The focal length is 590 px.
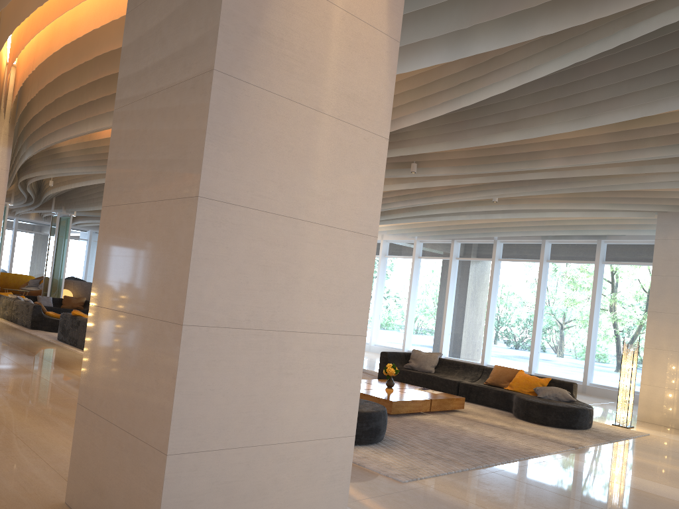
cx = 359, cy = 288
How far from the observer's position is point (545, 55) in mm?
4822

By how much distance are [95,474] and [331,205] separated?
6.79 feet

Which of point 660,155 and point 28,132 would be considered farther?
point 28,132

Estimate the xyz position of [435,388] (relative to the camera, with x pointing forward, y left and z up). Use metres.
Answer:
(10.27, -1.33, -1.74)

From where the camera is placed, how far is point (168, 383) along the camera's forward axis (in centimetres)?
286

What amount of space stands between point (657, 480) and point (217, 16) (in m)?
5.85

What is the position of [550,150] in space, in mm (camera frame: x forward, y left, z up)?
(7567, -2447, 1772)

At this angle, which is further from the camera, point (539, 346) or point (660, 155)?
point (539, 346)

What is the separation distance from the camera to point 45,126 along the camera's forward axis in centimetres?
959

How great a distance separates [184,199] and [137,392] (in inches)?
41.3

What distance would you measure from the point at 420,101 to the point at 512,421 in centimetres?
470

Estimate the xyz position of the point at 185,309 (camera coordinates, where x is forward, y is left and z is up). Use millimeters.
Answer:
(2825, 839, -103)

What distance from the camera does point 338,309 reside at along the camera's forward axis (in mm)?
3508

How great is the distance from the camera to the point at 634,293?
507 inches

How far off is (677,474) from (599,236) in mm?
7911

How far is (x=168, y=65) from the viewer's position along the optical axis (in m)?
3.23

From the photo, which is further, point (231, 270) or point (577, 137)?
point (577, 137)

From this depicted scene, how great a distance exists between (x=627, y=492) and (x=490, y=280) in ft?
33.4

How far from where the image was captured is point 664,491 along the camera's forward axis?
5.59 meters

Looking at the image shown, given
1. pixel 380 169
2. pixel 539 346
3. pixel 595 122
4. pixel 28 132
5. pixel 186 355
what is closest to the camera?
pixel 186 355

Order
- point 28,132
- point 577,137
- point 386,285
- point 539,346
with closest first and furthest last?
point 577,137 < point 28,132 < point 539,346 < point 386,285

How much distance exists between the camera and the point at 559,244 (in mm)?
14273

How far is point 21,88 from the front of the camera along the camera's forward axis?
31.9ft
